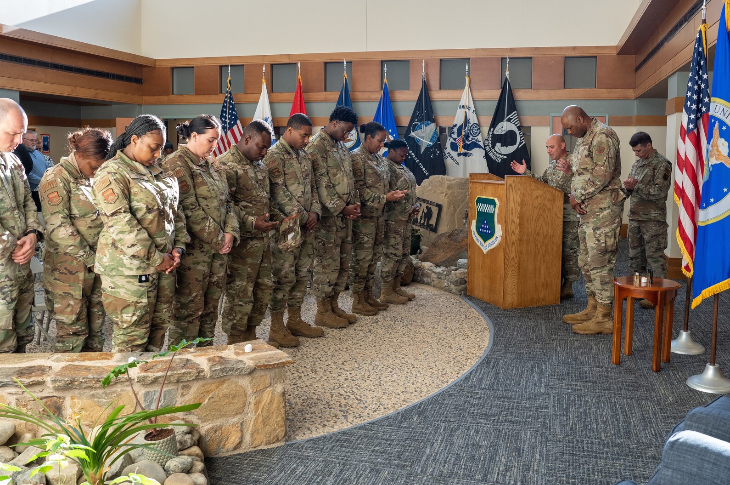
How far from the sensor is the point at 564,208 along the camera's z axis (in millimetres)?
6269

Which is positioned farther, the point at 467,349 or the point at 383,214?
the point at 383,214

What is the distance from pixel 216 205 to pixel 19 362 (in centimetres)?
137

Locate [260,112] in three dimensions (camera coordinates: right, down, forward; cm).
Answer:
(-180, -224, 1120)

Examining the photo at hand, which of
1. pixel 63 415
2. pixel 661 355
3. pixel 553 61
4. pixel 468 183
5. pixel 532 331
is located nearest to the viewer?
pixel 63 415

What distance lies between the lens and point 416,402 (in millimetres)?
3583

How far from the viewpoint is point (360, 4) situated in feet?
36.2

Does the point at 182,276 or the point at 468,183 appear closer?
the point at 182,276

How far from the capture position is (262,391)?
2937 mm

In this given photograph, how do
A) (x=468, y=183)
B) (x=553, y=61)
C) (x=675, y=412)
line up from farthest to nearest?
(x=553, y=61) > (x=468, y=183) > (x=675, y=412)

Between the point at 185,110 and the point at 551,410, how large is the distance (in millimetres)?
9937

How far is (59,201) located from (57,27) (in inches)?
312

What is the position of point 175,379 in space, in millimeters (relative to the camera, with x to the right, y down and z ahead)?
(-797, 574, 2741)

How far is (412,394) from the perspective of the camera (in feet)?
12.2

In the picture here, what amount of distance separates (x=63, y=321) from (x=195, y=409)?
1.22 meters

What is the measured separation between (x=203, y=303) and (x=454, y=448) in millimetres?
1731

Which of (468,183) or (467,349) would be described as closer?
(467,349)

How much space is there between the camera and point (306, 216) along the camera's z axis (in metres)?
4.58

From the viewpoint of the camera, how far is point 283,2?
11.3 metres

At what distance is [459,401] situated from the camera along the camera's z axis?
359 cm

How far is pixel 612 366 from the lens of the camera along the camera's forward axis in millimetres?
4249

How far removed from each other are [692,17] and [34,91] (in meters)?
8.70

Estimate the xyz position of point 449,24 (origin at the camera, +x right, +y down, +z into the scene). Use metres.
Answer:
(1.39, -3.57, 10.74)
